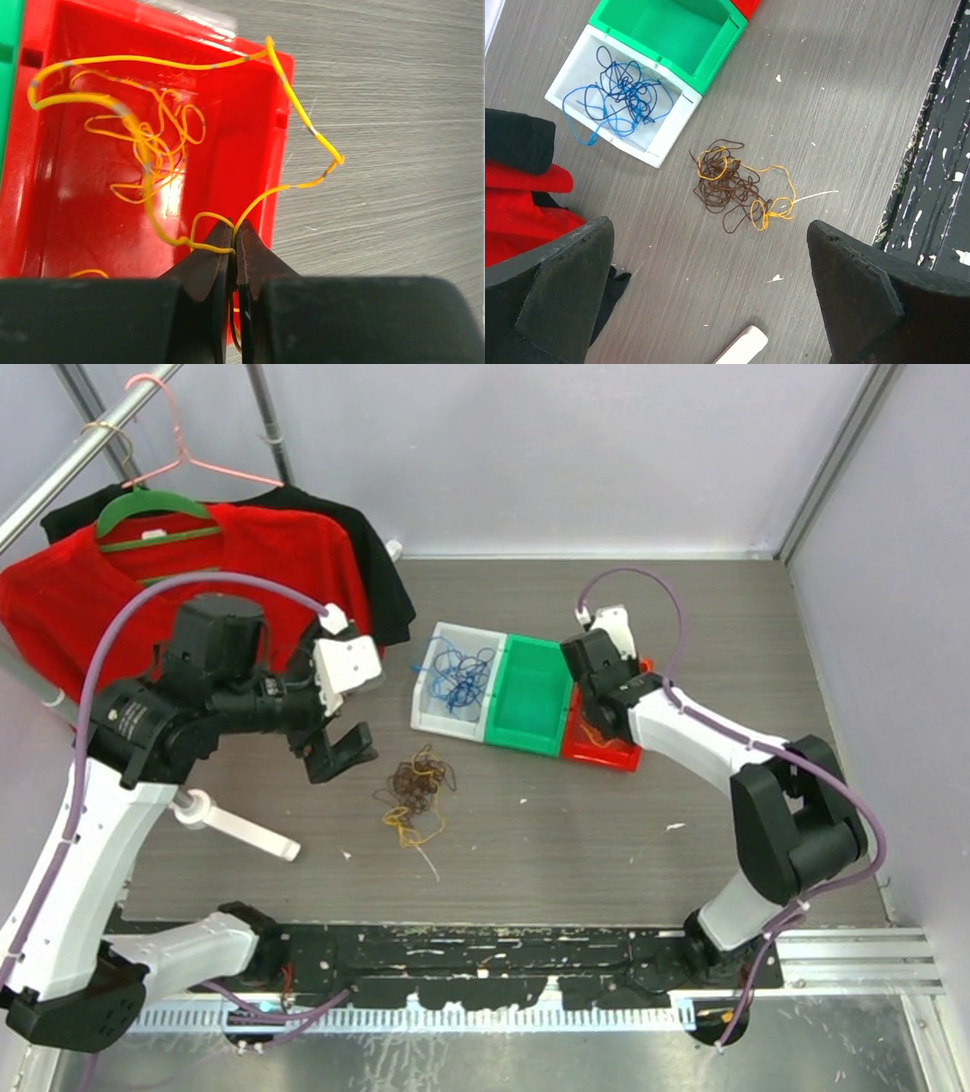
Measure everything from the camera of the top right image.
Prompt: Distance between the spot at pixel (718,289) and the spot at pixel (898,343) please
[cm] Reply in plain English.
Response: A straight line from the spot at pixel (718,289) to the spot at pixel (898,343) would be 40.7 cm long.

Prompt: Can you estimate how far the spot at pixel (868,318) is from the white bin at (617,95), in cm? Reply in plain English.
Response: Going straight from the white bin at (617,95) to the spot at pixel (868,318) covers 45.9 cm.

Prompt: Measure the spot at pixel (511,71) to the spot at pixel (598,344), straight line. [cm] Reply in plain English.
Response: From the spot at pixel (511,71) to the spot at pixel (598,344) it is 48.1 cm.

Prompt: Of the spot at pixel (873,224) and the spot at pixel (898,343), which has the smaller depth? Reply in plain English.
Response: Between the spot at pixel (898,343) and the spot at pixel (873,224), the nearer to the camera turns out to be the spot at pixel (898,343).

